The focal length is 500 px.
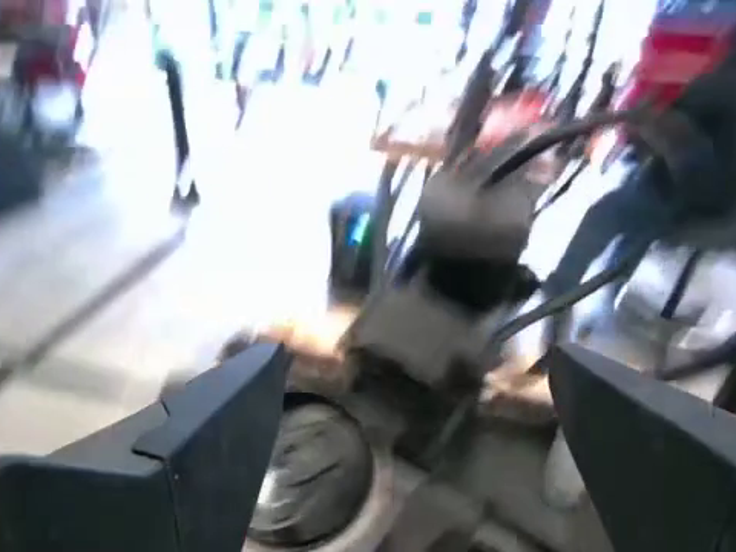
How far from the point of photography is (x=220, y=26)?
3.053 m

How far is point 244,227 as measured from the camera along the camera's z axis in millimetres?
2913

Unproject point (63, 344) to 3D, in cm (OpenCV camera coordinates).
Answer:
(-125.2, 28.1, 203.8)

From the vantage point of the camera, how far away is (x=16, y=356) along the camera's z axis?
6.447 feet

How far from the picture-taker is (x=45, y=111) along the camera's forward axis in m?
3.229

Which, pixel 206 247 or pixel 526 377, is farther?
pixel 206 247

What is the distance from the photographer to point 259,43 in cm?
307.7

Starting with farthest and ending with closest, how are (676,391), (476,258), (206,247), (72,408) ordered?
(206,247)
(72,408)
(476,258)
(676,391)

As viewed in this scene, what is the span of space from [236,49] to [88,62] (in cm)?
103.0

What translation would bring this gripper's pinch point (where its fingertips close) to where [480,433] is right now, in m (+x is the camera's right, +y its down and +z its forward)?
(0.155, 0.212, 0.617)

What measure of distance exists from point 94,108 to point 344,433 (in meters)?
3.892

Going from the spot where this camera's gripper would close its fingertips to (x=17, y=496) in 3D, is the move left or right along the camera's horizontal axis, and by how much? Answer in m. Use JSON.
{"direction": "left", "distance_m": 0.038}

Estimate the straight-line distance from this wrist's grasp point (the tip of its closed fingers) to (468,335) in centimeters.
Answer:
13.2

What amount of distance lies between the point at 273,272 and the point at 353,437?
235.9 centimetres

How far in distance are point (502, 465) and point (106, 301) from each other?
6.985ft

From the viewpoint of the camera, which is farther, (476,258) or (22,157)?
(22,157)

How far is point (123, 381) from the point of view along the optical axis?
1.888 metres

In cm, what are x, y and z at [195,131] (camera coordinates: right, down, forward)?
(-115.7, -97.1, 334.3)

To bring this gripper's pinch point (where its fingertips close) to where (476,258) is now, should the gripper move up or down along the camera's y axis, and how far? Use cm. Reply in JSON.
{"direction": "up", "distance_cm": 2.8}

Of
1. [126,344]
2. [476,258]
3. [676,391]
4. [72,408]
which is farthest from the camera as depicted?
[126,344]

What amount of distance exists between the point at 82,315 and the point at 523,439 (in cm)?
210.1

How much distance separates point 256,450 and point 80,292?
2608mm

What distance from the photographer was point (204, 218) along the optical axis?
299.6 centimetres

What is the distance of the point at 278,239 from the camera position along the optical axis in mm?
2826

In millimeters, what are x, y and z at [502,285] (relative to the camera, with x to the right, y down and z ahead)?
(65, 5, 240)

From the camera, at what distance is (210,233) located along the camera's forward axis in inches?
111.78
